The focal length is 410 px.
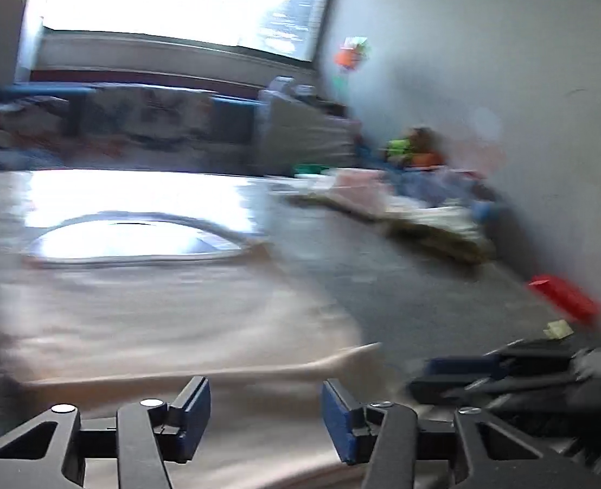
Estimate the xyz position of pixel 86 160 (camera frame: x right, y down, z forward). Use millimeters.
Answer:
(-979, -415, 1662)

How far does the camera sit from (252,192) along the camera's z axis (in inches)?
27.48

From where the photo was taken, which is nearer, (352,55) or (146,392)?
(146,392)

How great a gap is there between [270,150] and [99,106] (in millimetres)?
908

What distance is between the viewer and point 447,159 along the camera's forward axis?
2.077m

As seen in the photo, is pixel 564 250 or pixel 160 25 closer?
pixel 564 250

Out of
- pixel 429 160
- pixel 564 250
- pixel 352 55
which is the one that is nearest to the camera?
pixel 564 250

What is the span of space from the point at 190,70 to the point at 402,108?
141.6cm

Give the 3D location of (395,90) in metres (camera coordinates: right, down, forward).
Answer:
(0.605, -0.976, 2.380)

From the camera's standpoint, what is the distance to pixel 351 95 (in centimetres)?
271.0

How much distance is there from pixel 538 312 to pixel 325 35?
9.724ft

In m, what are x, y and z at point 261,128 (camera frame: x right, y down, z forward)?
(-0.199, -0.624, 2.106)

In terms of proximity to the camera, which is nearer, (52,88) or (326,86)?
(52,88)

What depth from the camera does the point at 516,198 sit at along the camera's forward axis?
5.651 feet

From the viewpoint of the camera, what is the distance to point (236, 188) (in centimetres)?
69.2

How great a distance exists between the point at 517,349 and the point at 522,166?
69.60 inches

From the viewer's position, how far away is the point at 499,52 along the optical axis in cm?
172.7

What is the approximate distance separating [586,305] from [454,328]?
4.039 feet

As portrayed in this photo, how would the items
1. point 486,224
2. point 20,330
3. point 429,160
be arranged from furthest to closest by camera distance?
1. point 429,160
2. point 486,224
3. point 20,330

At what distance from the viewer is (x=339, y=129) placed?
7.560ft

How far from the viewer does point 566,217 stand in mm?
1501

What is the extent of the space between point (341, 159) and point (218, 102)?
29.64 inches

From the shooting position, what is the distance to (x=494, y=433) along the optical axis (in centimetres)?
8.1
